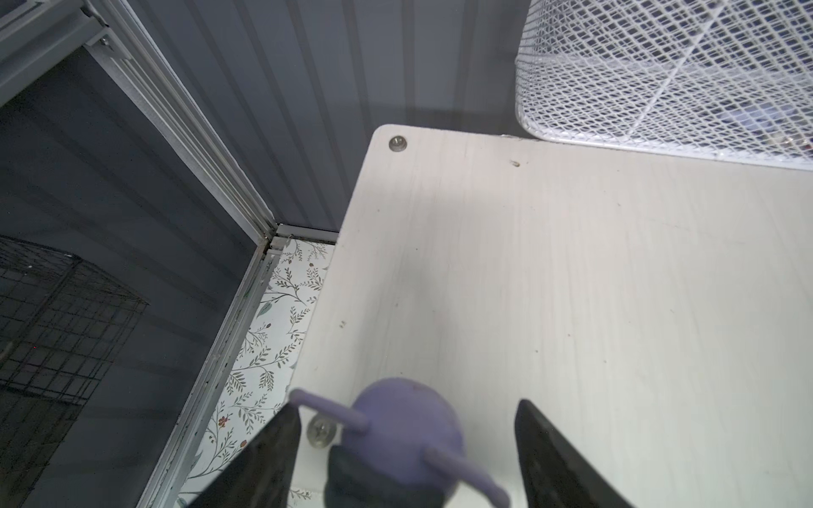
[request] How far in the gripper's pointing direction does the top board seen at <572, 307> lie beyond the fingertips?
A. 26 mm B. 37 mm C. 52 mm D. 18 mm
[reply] C. 52 mm
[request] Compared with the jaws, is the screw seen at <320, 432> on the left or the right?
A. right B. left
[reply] B. left
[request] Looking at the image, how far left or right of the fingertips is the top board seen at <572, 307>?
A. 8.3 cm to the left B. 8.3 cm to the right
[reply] B. 8.3 cm to the right
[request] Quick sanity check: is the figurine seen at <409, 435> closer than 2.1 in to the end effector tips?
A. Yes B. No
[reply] A. Yes
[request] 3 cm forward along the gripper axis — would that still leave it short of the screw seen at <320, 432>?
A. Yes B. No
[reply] B. No
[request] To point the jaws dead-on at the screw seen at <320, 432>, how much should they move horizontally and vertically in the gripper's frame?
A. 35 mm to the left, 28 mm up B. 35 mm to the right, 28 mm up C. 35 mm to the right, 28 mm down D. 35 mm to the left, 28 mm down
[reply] D. 35 mm to the left, 28 mm down
